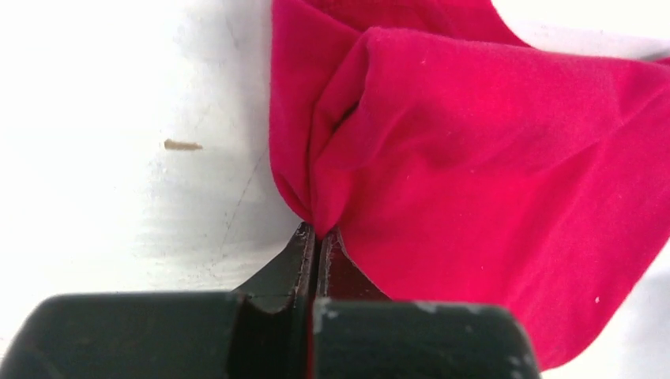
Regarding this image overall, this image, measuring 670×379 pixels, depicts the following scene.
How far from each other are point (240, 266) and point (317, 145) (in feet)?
0.212

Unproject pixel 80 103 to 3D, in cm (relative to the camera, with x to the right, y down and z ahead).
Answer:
(-7.8, -2.8, 10.5)

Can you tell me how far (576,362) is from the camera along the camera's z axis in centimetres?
31.2

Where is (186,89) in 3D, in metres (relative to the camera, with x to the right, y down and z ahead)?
(-0.048, -0.034, 0.112)

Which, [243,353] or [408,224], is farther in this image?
[408,224]

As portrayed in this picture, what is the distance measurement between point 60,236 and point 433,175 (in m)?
0.148

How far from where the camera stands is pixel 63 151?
0.110 metres

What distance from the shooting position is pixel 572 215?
19.3cm

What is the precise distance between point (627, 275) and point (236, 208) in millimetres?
257

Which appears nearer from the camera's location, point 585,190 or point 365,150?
point 365,150

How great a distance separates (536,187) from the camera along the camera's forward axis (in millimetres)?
176

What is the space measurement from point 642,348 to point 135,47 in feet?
1.646

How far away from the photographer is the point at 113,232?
12.7cm

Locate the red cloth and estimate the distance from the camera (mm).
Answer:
(490,158), 153 mm

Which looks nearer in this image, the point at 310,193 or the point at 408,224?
the point at 310,193

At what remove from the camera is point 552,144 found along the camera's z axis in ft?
0.504

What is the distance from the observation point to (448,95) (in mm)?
129

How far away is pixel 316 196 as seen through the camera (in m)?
0.136
